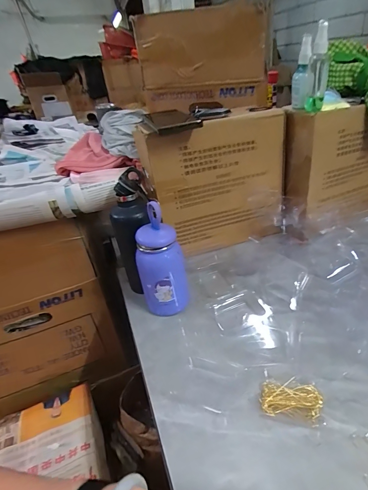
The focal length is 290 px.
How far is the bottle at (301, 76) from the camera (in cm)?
55.8
